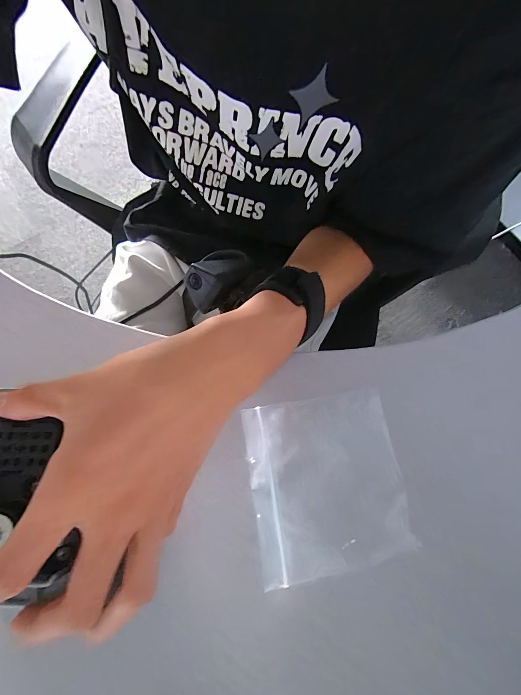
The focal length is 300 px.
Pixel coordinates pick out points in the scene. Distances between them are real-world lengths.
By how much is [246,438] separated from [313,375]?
0.225ft

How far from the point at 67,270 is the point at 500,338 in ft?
4.491

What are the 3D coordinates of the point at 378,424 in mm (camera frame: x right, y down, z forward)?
(84, 54, 213)

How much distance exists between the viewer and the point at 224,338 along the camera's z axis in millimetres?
157

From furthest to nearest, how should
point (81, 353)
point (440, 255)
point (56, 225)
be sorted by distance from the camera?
point (56, 225), point (440, 255), point (81, 353)

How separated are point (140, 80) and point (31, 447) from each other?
25.8 centimetres

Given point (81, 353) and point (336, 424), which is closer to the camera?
point (336, 424)

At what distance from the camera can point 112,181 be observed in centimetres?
123.4

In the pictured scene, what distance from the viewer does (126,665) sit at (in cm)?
18.1

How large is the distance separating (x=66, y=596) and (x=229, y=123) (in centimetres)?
29.3

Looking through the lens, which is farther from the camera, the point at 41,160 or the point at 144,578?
the point at 41,160

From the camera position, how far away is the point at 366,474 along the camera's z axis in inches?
7.99

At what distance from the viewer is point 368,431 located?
212 millimetres

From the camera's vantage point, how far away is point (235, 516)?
8.04 inches

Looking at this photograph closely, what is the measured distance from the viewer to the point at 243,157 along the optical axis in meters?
0.251

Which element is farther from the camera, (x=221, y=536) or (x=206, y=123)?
(x=206, y=123)

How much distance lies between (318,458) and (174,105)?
290mm

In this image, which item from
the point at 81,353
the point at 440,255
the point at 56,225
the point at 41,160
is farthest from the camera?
the point at 56,225

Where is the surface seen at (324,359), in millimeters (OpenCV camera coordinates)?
(50, 10, 235)

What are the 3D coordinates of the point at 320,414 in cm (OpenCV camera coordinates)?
(4.4, 4.9, 21.8)

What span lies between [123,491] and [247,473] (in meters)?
0.093

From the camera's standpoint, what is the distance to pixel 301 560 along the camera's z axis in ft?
0.621

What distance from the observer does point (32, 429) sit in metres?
0.161
